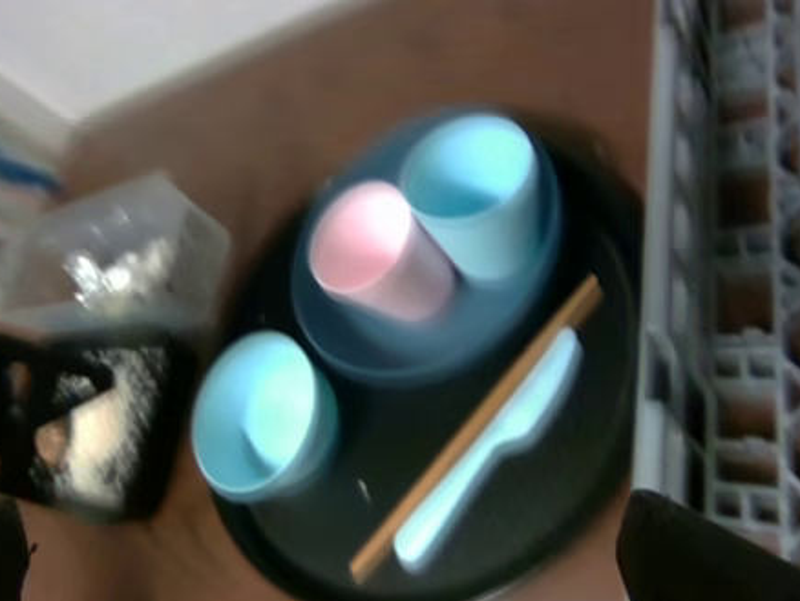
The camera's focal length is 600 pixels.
In a selfie-style mirrored version of this photo, is the light blue cup near (263,410) on the left side?
no
To push the light blue cup near (263,410) off the nearer of the photo's left and right edges, which side of it do I poke, right or left?
right
